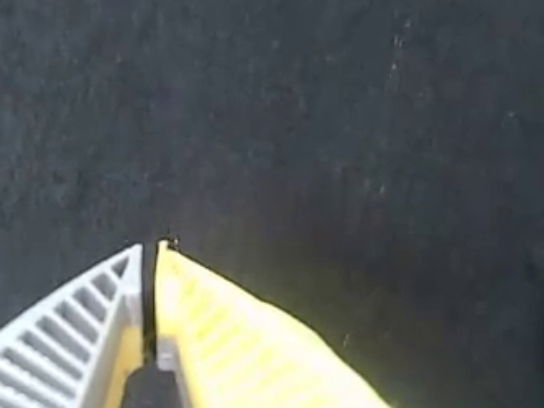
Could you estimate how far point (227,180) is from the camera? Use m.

~0.183 metres.

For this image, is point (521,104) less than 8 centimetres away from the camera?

No.

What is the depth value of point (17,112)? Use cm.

~17.5 centimetres.

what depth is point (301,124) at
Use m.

~0.187 metres.

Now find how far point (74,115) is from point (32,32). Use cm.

~2.4 centimetres.

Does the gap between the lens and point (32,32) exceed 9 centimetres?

Yes.

